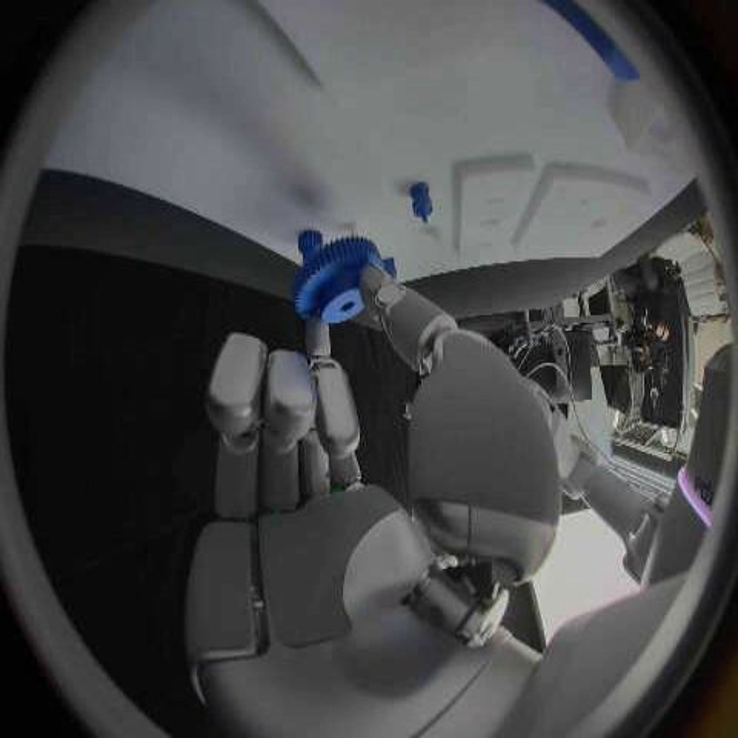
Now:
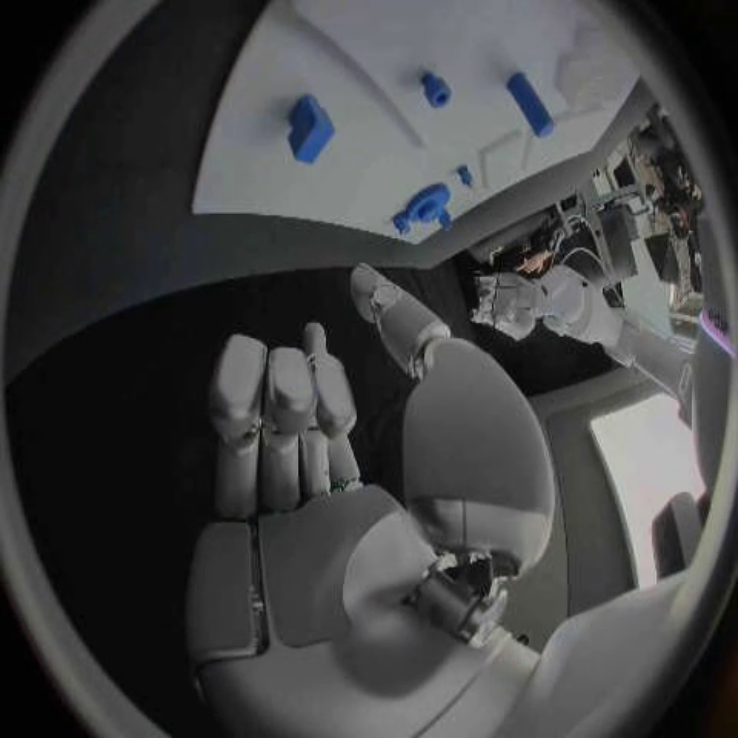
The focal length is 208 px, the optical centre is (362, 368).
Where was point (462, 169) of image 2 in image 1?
[417, 188]
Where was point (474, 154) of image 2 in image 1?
[446, 170]
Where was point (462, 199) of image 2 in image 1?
[420, 256]
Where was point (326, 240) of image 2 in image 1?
[198, 238]
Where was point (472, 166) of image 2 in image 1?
[440, 195]
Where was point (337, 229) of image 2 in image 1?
[208, 226]
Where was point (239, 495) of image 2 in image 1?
on the gripper
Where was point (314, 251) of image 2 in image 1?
[185, 249]
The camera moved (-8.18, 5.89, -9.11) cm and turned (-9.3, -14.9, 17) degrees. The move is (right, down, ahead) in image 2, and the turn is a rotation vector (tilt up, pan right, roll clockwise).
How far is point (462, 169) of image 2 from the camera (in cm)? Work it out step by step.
Match in image 1: (417, 188)
Lens distortion: too large to triangulate
Depth ~ 18.0 cm
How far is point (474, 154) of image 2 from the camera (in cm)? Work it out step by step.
Match in image 1: (446, 170)
Lens distortion: too large to triangulate
Depth ~ 16.1 cm
